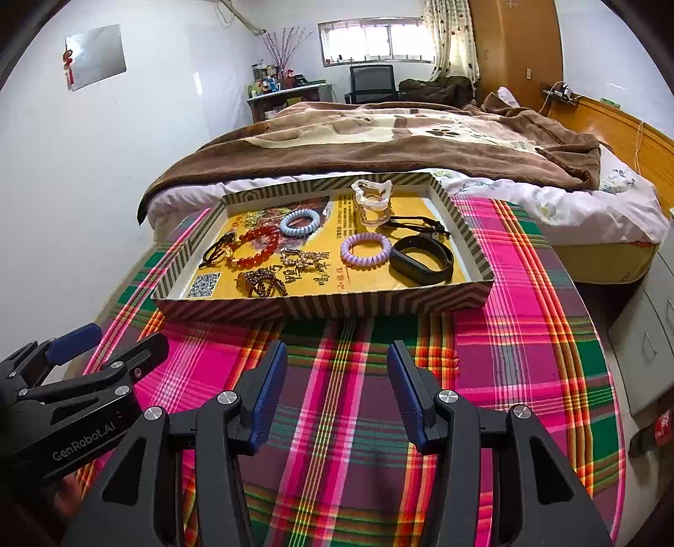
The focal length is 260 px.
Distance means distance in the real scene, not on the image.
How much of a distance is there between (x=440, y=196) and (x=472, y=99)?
2378 mm

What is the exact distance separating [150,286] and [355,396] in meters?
0.31

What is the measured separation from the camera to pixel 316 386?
0.586 feet

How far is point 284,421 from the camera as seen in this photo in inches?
6.31

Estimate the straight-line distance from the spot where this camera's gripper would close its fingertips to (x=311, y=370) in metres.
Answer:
0.07

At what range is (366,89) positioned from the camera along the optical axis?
6.594 feet

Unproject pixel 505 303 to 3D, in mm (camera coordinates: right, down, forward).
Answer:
(159, 19, 204)

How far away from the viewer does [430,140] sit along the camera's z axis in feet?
2.41

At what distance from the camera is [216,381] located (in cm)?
18.7

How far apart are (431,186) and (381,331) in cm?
24.6

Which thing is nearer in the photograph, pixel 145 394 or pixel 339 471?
pixel 339 471

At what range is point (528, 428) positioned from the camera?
5.4cm

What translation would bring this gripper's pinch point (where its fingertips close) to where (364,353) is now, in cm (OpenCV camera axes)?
(2.2, 1.8, 6.5)

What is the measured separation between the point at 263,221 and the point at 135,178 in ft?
4.41

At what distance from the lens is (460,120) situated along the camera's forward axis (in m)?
1.11

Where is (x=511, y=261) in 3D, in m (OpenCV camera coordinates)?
(0.196, -0.023, 0.240)

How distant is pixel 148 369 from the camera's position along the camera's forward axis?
0.360ft

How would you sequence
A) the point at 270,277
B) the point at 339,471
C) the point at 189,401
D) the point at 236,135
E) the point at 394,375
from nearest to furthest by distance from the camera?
the point at 394,375 < the point at 339,471 < the point at 189,401 < the point at 270,277 < the point at 236,135

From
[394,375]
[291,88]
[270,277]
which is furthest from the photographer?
[291,88]

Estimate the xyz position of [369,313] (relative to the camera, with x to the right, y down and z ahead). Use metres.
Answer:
(0.028, 0.026, 0.211)

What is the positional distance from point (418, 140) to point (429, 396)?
859 mm

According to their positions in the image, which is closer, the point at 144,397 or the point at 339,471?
the point at 339,471

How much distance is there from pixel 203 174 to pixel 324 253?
0.58 meters

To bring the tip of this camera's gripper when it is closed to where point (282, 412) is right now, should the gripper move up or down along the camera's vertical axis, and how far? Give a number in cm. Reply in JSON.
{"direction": "down", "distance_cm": 5.6}

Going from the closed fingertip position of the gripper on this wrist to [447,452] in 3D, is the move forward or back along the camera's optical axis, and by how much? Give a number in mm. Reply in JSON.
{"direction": "back", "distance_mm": 75}

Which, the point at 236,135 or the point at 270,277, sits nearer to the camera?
the point at 270,277

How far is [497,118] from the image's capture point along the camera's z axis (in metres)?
1.10
